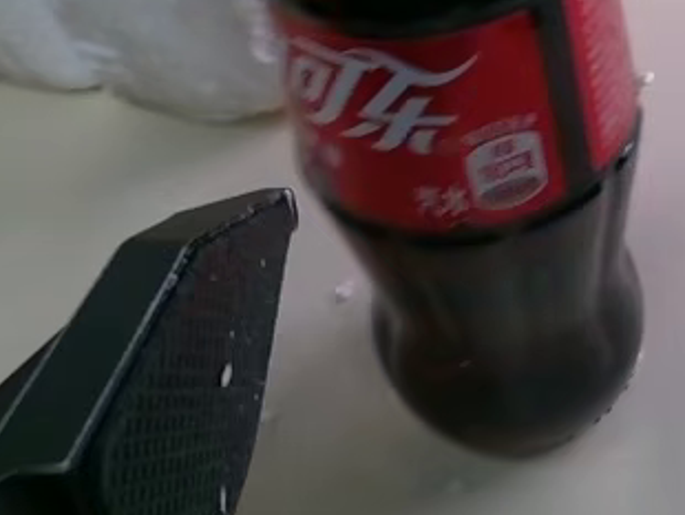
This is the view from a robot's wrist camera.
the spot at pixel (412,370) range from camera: 17.3 cm
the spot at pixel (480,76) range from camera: 10.4 cm
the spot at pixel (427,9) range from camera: 9.9 cm
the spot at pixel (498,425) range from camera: 17.2 cm
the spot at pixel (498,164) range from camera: 11.4 cm
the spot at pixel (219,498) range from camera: 8.1 cm
